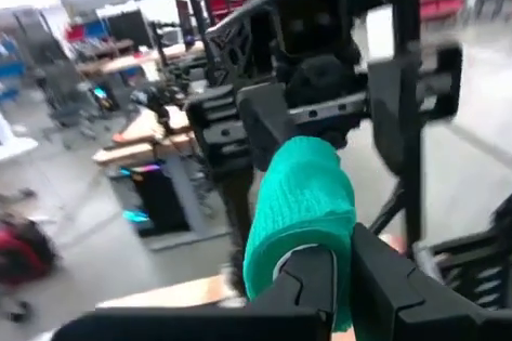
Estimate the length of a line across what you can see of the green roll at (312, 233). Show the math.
Real size: about 2.7 cm
Edge pixels: (251, 230), (351, 235)
Size in pixels = sqrt((351 - 251)^2 + (235 - 230)^2) = 100 px
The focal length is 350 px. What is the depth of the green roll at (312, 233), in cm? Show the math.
Depth = focal length * real size / size in pixels = 350 * 2.7 / 100 = 9.5 cm
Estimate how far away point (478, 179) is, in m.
2.40
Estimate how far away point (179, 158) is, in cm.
191.9
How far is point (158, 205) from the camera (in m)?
2.14
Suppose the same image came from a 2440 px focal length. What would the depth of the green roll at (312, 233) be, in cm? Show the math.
Depth = focal length * real size / size in pixels = 2440 * 2.7 / 100 = 65.9 cm
